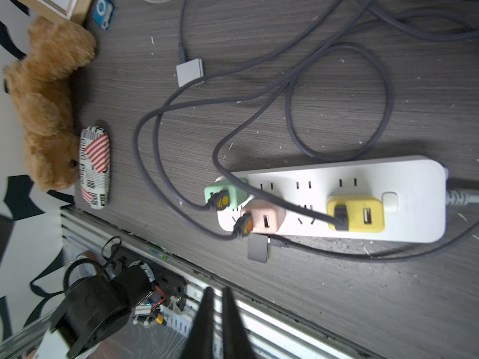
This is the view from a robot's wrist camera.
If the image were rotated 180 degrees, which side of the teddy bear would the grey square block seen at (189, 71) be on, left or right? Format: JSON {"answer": "left"}
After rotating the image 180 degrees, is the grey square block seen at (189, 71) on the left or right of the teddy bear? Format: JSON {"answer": "left"}
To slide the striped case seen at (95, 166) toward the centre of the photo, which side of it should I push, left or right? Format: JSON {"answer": "left"}
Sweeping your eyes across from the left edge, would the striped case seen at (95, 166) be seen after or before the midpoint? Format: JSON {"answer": "before"}
